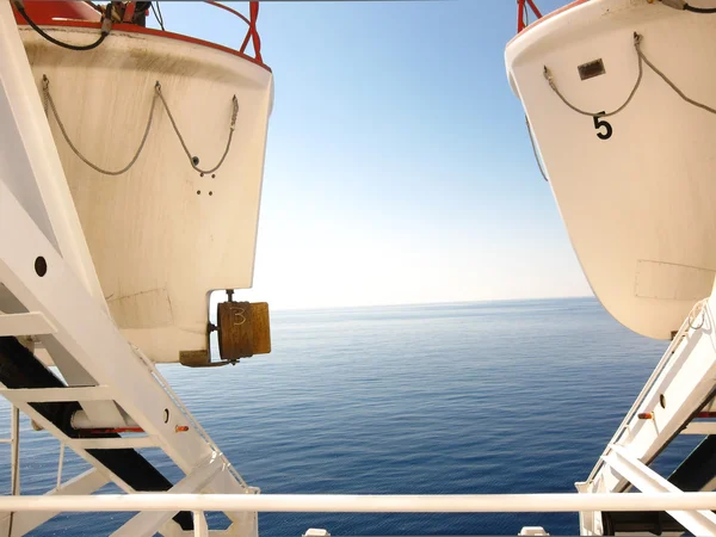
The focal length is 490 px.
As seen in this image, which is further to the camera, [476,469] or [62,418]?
[476,469]

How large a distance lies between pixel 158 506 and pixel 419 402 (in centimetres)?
1970

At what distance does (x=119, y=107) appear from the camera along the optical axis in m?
4.20

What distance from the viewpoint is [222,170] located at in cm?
484

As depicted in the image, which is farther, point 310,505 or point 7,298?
point 7,298

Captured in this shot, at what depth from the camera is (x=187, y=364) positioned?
495 cm

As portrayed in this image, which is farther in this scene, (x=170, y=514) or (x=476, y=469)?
(x=476, y=469)

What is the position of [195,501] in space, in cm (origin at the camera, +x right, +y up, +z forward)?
(-67, -96, 202)

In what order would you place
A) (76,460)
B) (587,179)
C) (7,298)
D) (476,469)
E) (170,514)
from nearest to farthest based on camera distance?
(7,298) < (170,514) < (587,179) < (476,469) < (76,460)

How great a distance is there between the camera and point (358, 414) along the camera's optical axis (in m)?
19.3

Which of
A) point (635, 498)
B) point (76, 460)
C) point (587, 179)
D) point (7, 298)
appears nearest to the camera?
point (635, 498)

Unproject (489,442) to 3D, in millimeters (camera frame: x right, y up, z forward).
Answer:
(3986, -5248, 14844)

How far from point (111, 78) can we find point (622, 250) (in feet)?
15.5

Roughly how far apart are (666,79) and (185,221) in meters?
4.28

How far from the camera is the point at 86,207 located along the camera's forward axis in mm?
4398

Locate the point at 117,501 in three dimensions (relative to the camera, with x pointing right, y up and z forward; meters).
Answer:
(-0.97, -0.94, 1.97)

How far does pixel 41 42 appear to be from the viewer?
12.5 ft

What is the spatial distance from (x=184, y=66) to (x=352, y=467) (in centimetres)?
1154

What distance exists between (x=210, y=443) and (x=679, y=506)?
4015mm

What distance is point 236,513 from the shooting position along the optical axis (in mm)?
5270

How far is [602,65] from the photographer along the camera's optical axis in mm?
3910

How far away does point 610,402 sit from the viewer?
63.4ft

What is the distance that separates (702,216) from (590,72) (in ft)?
5.09
